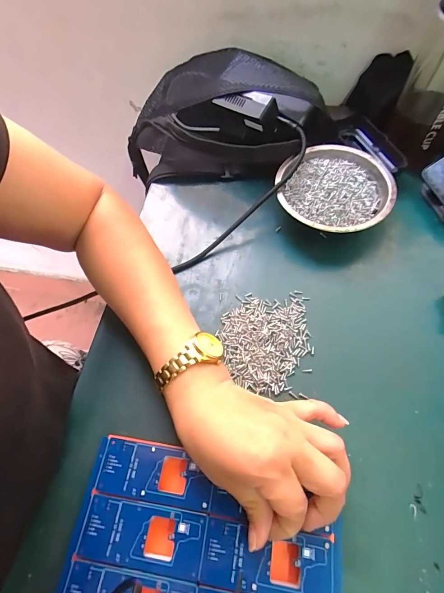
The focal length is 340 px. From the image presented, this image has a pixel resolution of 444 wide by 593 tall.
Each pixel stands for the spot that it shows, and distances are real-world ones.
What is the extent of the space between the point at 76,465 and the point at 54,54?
628 millimetres

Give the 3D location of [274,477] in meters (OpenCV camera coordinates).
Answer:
(0.032, 0.110, 0.206)

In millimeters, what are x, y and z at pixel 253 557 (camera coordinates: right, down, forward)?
(22, 181, 236)

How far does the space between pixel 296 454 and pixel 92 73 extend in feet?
2.131

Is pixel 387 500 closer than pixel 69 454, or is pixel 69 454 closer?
pixel 387 500

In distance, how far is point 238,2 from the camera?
414mm

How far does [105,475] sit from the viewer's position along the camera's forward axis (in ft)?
0.868

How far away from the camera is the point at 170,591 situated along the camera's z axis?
22.8 centimetres

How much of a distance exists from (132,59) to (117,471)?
572mm

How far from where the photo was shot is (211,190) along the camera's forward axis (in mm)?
444

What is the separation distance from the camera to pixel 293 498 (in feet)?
0.690

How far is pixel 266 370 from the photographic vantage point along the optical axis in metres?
0.315

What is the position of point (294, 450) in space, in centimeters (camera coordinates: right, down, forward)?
(4.6, 9.8, 21.7)

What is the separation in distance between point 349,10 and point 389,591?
0.572 meters

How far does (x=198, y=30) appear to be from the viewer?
0.445 metres

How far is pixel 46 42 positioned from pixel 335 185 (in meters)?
0.531

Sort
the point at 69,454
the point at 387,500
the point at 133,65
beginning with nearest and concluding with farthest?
the point at 387,500 → the point at 69,454 → the point at 133,65

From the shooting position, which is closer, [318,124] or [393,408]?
[393,408]

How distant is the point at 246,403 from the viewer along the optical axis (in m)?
0.245

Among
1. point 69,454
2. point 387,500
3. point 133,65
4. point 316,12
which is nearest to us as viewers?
point 387,500

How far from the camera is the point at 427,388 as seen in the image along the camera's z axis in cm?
30.4

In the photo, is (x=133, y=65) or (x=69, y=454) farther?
(x=133, y=65)

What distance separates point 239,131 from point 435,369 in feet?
1.165
